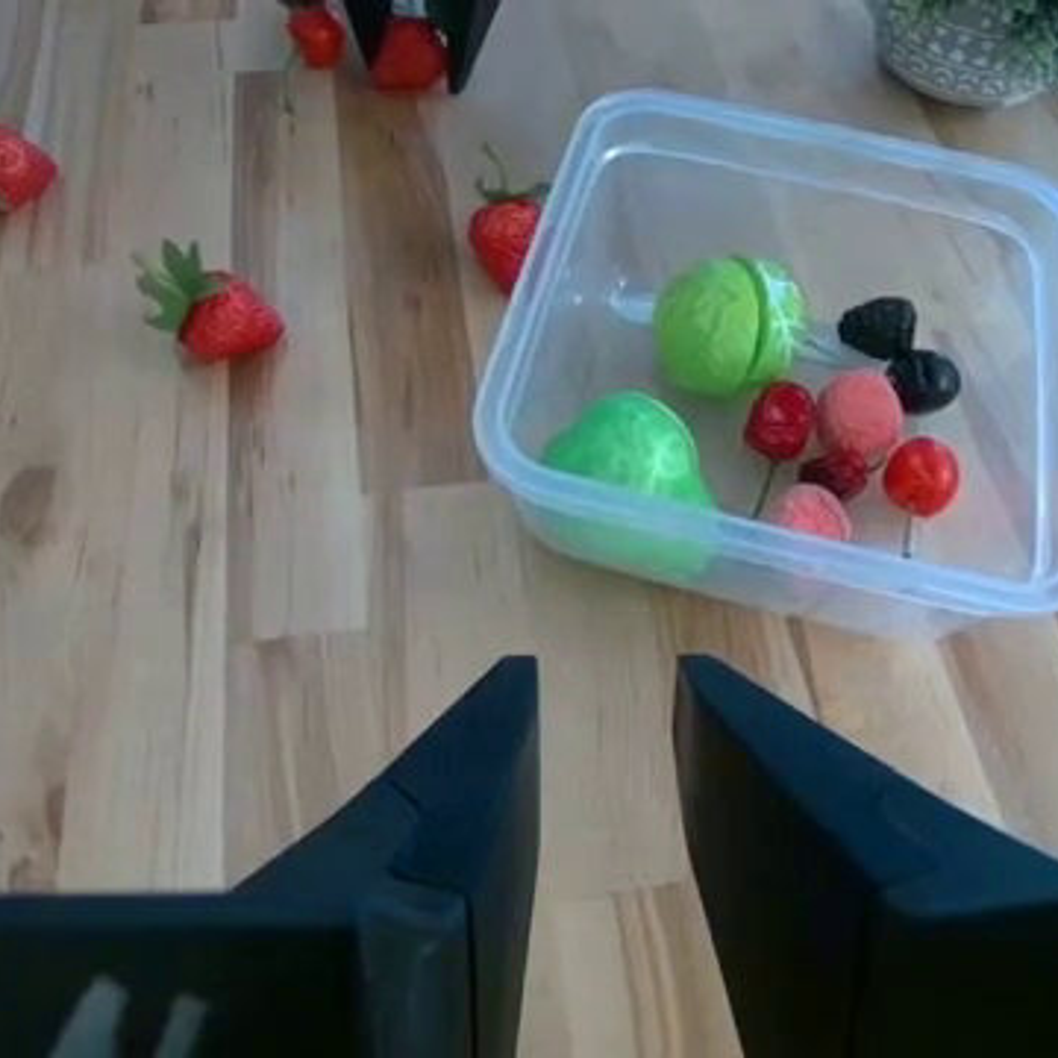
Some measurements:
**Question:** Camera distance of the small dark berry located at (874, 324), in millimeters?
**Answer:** 338 mm

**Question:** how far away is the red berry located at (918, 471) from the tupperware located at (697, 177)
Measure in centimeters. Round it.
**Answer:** 14 cm

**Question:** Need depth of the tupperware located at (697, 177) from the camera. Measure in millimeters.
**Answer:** 355 mm

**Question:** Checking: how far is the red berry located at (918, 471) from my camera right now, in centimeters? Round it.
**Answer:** 31 cm

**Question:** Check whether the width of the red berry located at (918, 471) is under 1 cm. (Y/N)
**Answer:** N

